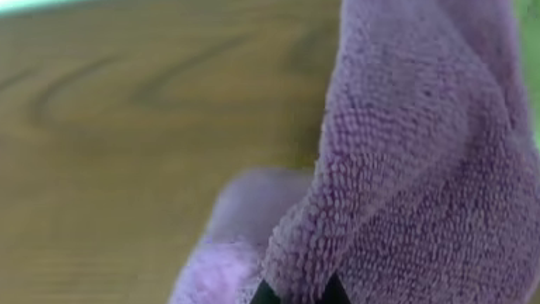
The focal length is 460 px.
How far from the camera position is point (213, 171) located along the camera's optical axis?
0.360 metres

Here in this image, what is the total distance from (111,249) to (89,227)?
29 millimetres

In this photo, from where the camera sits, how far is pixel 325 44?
356mm

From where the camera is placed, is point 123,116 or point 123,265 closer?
point 123,265

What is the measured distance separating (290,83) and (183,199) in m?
0.123

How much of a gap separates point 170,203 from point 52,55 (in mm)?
192

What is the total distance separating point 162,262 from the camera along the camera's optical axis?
35.6 cm

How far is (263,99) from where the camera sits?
0.361 meters

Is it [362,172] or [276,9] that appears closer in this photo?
[362,172]

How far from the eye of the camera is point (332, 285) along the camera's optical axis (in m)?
0.086

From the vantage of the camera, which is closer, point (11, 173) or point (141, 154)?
point (141, 154)

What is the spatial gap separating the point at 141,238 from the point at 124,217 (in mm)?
23

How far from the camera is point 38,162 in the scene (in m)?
0.408

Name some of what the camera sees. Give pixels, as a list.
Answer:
- purple cloth (431, 165)

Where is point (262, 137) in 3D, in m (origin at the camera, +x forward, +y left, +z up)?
(0.354, 0.005, 0.012)

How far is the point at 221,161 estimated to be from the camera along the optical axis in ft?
1.180

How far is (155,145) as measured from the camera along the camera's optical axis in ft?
1.246

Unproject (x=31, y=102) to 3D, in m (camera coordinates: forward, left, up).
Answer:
(0.426, 0.216, 0.046)
